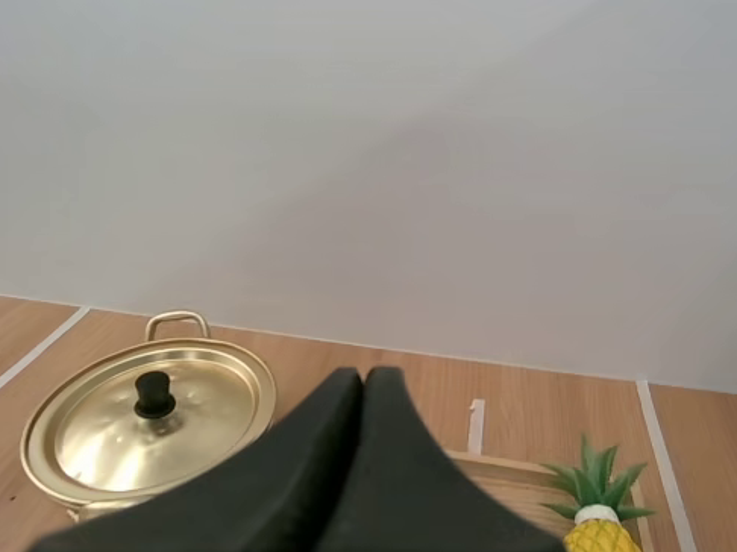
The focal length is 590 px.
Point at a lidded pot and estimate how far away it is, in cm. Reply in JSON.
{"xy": [149, 417], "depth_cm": 42.0}
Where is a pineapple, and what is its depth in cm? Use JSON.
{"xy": [604, 537], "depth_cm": 36.7}
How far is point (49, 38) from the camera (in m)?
0.53
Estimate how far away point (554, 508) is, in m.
0.41
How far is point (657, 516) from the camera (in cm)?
46.1
